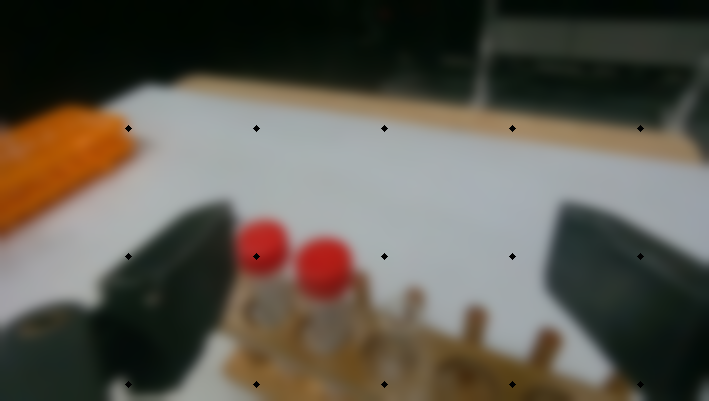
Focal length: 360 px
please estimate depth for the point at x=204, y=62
~1542 millimetres
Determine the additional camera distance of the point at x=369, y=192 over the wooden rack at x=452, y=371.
~214 millimetres
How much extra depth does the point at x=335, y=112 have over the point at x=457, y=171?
~124 millimetres
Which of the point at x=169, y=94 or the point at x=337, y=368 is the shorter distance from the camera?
The point at x=337, y=368
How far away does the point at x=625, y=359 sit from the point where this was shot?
~67 millimetres
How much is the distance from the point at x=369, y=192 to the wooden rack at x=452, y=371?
~228 millimetres
